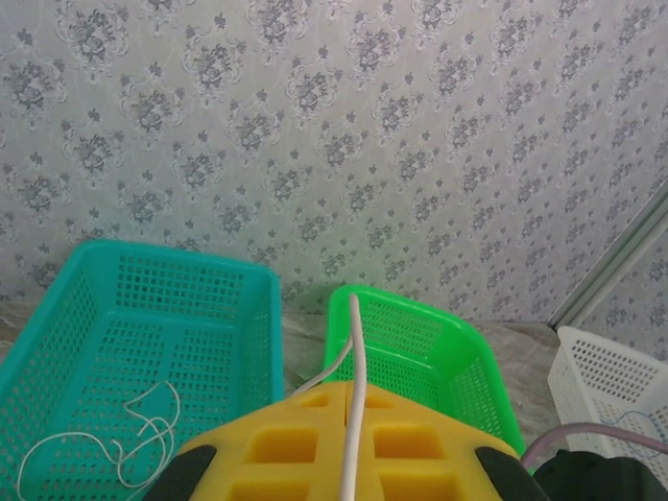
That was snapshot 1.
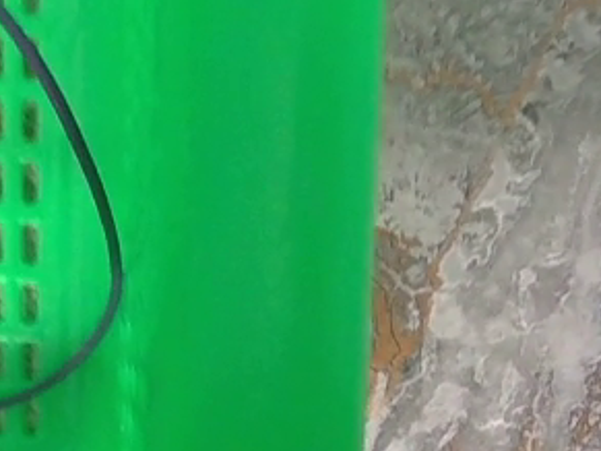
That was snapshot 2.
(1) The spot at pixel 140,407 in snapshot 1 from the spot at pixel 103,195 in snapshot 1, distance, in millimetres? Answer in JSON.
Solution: {"result_mm": 262}
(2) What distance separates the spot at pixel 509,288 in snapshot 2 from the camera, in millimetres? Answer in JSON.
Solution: {"result_mm": 163}
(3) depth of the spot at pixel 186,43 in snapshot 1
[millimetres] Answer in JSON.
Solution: {"result_mm": 429}
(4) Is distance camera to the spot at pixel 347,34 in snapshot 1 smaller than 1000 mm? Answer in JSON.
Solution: {"result": true}
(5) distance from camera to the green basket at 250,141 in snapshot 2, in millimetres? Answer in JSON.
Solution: {"result_mm": 57}
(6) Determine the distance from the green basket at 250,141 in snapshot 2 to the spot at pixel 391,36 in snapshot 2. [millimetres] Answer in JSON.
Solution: {"result_mm": 105}
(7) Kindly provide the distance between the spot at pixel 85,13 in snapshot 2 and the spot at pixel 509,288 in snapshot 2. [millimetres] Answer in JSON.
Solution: {"result_mm": 97}
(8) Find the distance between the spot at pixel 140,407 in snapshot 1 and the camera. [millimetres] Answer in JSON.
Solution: {"result_mm": 480}
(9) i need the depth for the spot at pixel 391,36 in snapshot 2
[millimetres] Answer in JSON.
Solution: {"result_mm": 156}
